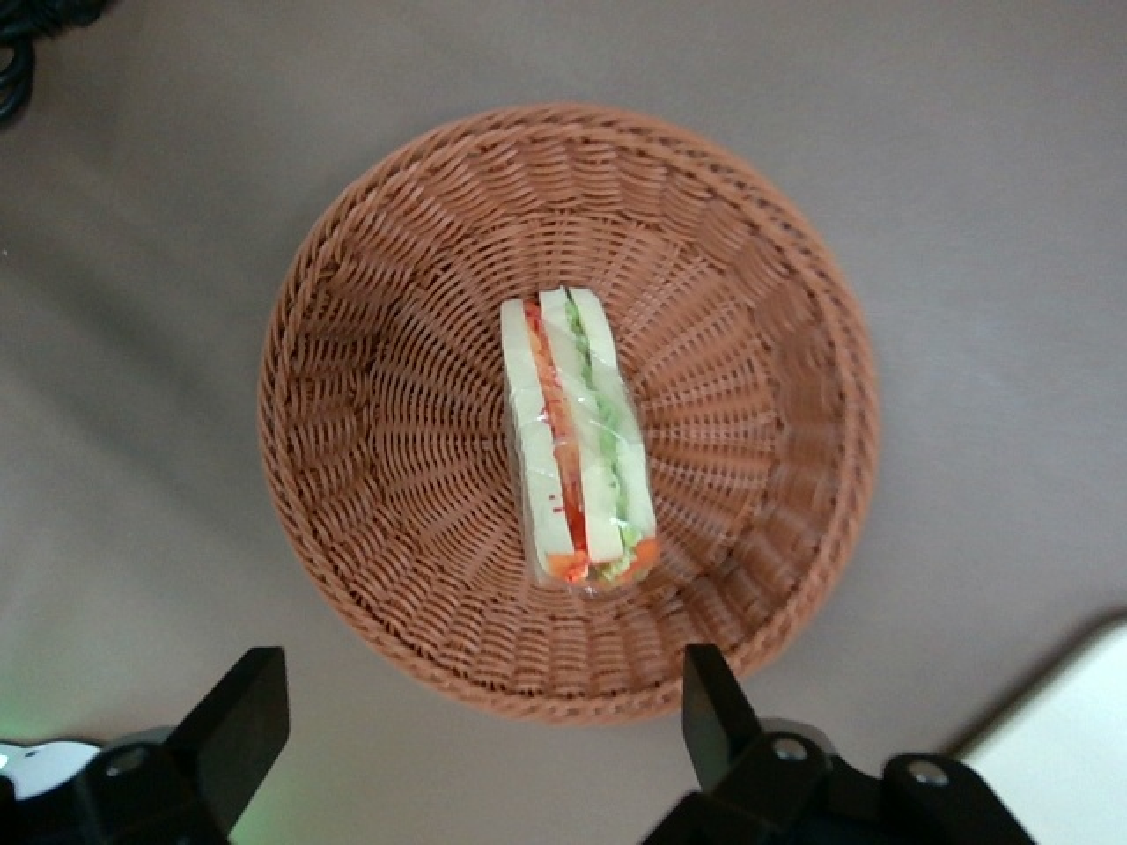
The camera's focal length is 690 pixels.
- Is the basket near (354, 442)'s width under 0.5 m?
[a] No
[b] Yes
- b
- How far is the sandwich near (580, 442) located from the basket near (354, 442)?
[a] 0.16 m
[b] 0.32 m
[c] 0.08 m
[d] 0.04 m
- a
